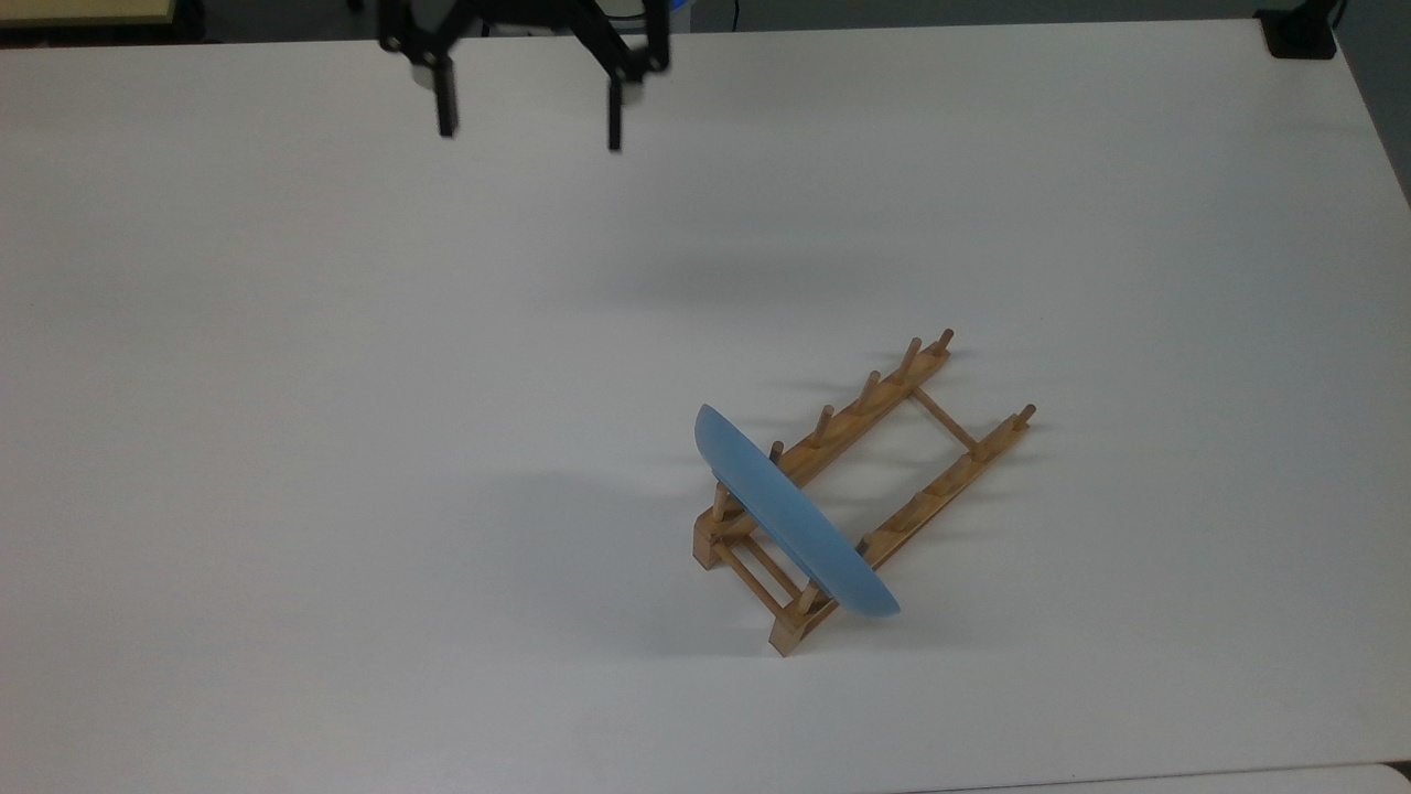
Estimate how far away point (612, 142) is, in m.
0.543
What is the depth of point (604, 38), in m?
0.506
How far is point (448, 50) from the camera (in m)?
0.514
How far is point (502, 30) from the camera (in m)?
0.511
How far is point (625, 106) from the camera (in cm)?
53.6
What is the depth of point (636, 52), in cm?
52.6
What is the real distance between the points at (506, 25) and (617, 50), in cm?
5.8
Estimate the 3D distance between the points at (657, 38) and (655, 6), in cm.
1.6
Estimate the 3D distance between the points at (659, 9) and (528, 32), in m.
0.070
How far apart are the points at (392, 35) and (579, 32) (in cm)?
9.8
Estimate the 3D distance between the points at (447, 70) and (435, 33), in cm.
2.3
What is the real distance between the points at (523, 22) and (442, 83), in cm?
5.6
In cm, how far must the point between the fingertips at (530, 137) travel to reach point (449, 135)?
4.5
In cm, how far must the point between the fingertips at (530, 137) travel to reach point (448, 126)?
4.5
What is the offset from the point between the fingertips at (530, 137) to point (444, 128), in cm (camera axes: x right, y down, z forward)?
-4.5, -0.1, -1.4
